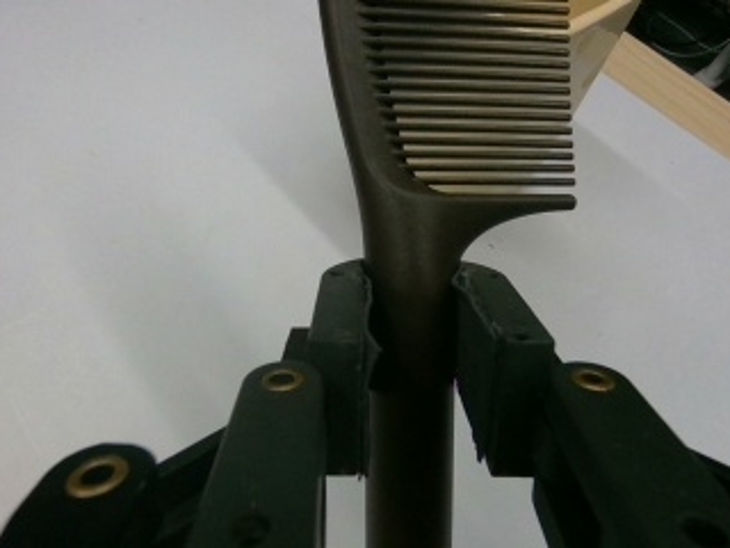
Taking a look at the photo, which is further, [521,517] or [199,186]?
[199,186]

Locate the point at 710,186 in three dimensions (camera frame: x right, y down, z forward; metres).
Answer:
(0.202, -0.051, 0.286)

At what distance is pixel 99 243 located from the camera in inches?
8.84

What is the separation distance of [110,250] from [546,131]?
0.663ft

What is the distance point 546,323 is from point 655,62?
274 millimetres

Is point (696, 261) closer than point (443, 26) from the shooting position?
No

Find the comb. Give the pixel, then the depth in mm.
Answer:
[457, 115], 83 mm

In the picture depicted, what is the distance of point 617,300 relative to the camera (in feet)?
0.788

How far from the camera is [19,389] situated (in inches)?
7.47

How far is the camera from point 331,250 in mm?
236

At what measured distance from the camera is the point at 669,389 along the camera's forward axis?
0.220 m

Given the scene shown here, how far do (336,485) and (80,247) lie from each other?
0.500ft

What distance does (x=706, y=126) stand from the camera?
347 mm

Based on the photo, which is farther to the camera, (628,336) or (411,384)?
(628,336)

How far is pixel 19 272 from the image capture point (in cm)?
21.3

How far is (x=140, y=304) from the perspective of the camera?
212 mm

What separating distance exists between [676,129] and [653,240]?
0.319 feet

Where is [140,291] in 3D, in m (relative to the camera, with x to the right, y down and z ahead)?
(-0.097, 0.007, 0.215)
